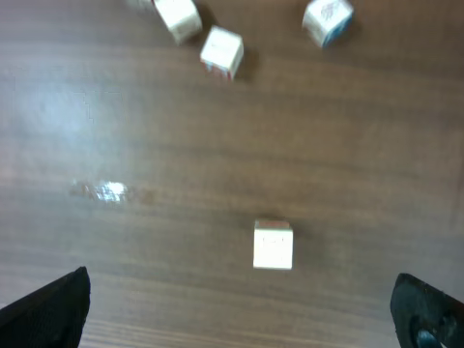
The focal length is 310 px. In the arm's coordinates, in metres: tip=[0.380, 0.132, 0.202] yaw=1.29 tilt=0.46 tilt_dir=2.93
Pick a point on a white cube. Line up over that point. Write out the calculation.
White cube: at (222, 48)
Going straight down, the gripper lands at: (248, 216)
Error right in the picture ≈ -0.023 m
Error up in the picture ≈ 0.154 m
Picture right, in the arm's axes = (cos(yaw), sin(yaw)) = (cos(1.29), sin(1.29)) = (0.277, 0.961)
Picture up, in the arm's axes = (-sin(yaw), cos(yaw)) = (-0.961, 0.277)
Move = error right * picture right + error up * picture up = -0.023 * (0.277, 0.961) + 0.154 * (-0.961, 0.277) = (-0.154, 0.021) m
Target = tip + move = (0.380, 0.132) + (-0.154, 0.021) = (0.226, 0.153) m
Length of the move = sqrt((-0.154)^2 + 0.021^2) = 0.155 m
Already lined up (within 0.02 m)? 0.155 >= 0.02, so no
